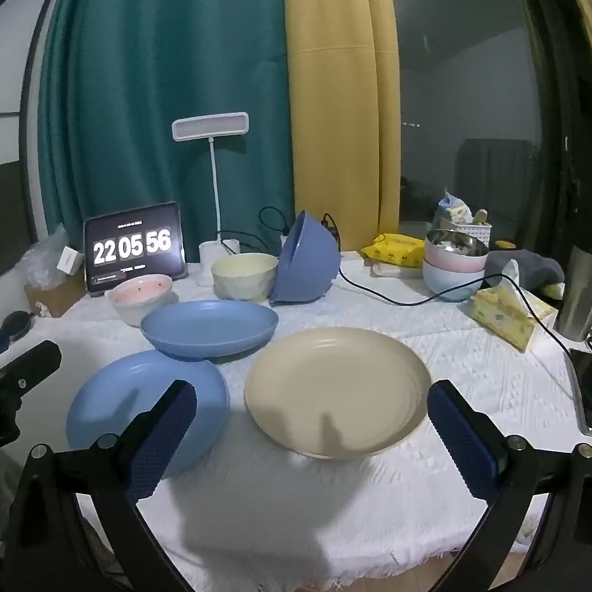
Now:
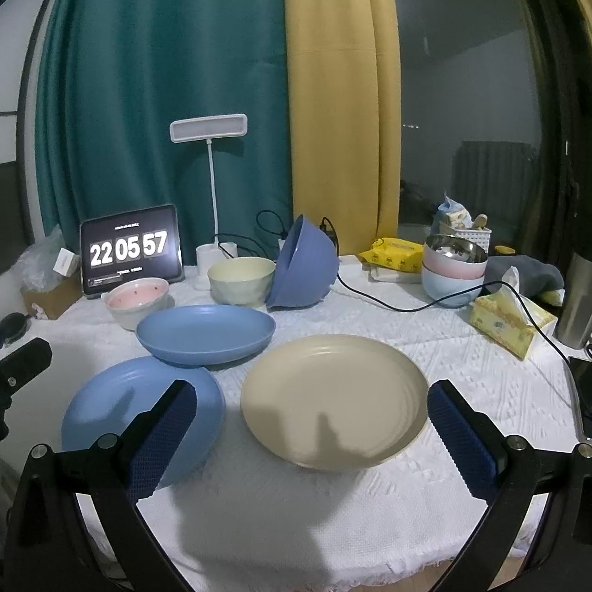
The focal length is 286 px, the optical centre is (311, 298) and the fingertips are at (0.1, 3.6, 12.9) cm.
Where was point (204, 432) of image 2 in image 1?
[209, 423]
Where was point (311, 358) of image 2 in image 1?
[314, 350]
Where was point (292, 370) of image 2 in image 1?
[296, 362]
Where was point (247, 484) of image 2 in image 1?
[252, 474]
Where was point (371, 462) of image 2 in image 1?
[375, 450]
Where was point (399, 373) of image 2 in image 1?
[402, 365]
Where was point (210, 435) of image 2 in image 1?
[215, 426]
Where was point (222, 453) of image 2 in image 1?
[227, 442]
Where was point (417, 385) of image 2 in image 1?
[419, 376]
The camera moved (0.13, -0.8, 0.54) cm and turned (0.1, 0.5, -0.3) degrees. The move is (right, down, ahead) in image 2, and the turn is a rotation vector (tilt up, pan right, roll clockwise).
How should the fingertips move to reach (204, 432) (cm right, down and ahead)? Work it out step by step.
Match in image 1: (209, 423)
Lens distortion: too large to triangulate
Depth by eye ≈ 23.7 cm
Right of the camera ≈ -10.1 cm
Down from the camera ≈ 12.7 cm
From the fingertips = (right, down, depth) - fingertips = (-10.1, 12.7, 23.7) - (0.1, 3.6, 12.9) = (-10.2, 9.1, 10.8) cm
Between the fingers? no
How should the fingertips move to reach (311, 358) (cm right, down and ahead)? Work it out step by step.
Match in image 1: (314, 350)
Lens distortion: small
Without the rotation = (314, 350) rotated by (-0.1, -0.5, 0.3) degrees = (311, 351)
Shift in y = 351 - 358 = -7 px, too small to triangulate
Depth by eye ≈ 34.5 cm
Right of the camera ≈ -0.1 cm
Down from the camera ≈ 7.4 cm
From the fingertips = (right, down, depth) - fingertips = (-0.1, 7.4, 34.5) - (0.1, 3.6, 12.9) = (-0.2, 3.8, 21.6) cm
Between the fingers? no
